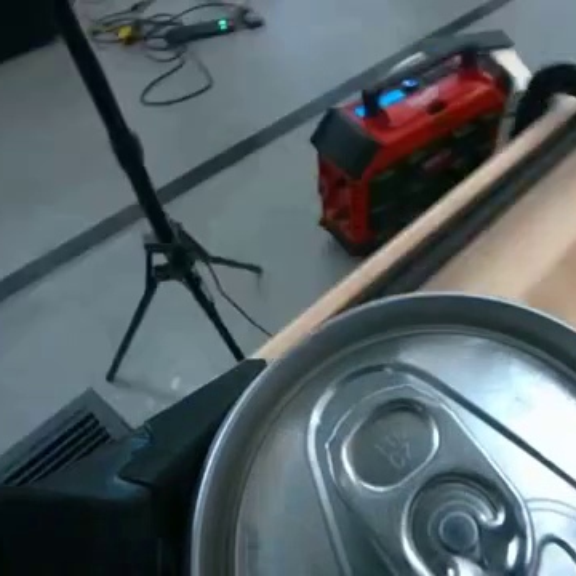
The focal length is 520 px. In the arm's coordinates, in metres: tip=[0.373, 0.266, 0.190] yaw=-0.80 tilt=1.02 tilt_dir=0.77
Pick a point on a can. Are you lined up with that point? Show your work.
Can: at (448, 445)
Spot straight below the gripper: (386, 564)
Offset right in the picture ≈ 0.001 m
Offset up in the picture ≈ -0.028 m (measured parallel to the ground, though from here the point appears above the landing spot)
Picture right, in the arm's axes = (cos(yaw), sin(yaw)) = (cos(-0.80), sin(-0.80)) = (0.697, -0.717)
Picture up, in the arm's axes = (-sin(yaw), cos(yaw)) = (0.717, 0.697)
Move = offset right × picture right + offset up × picture up = 0.001 × (0.697, -0.717) + (-0.028) × (0.717, 0.697) = (-0.019, -0.020) m
New position = tip + move = (0.373, 0.266) + (-0.019, -0.020) = (0.354, 0.246) m
Length of the move = √((-0.019)² + (-0.020)²) = 0.028 m
Lined up (within 0.02 m)? 0.028 ≥ 0.02, so no
